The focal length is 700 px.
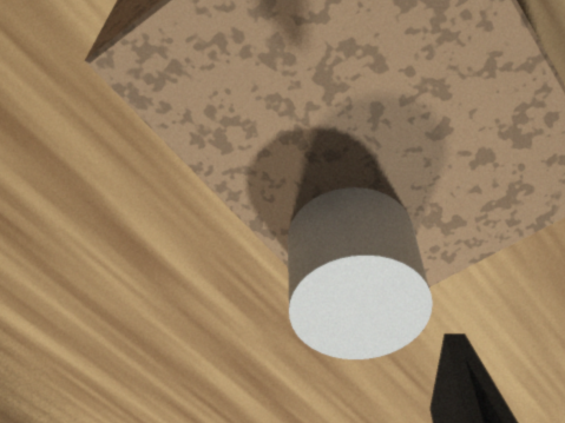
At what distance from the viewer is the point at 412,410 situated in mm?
243

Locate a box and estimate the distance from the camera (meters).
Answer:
(354, 74), 0.125 meters

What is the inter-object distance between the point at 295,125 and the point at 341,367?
0.395 feet

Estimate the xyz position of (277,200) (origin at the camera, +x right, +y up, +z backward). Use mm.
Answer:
(-1, 2, -141)

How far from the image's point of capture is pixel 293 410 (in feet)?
0.796

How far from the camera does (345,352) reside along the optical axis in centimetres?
13.7

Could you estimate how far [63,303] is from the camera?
0.696ft

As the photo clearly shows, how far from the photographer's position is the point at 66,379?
0.232 m

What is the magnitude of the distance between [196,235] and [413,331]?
0.268 ft

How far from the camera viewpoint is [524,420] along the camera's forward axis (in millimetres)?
247

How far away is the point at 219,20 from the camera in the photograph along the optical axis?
4.66 inches

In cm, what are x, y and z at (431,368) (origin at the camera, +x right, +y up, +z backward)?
(4.8, -5.1, -23.0)

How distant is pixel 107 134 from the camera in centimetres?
17.8

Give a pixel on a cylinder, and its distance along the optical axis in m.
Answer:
[355,275], 0.125 m
